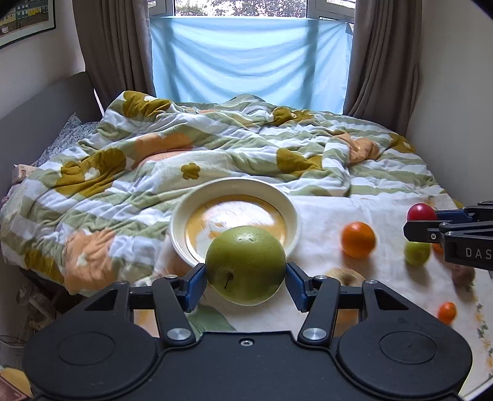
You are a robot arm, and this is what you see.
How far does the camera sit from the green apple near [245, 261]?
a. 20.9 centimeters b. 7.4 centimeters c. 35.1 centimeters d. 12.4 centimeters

d. 12.4 centimeters

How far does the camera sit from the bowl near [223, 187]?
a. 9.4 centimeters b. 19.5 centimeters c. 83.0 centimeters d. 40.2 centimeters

d. 40.2 centimeters

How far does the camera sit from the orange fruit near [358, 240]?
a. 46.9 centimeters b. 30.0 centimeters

b. 30.0 centimeters

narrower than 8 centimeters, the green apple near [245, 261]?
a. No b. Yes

b. Yes

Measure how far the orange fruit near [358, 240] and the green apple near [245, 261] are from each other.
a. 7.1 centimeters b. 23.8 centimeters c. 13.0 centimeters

b. 23.8 centimeters

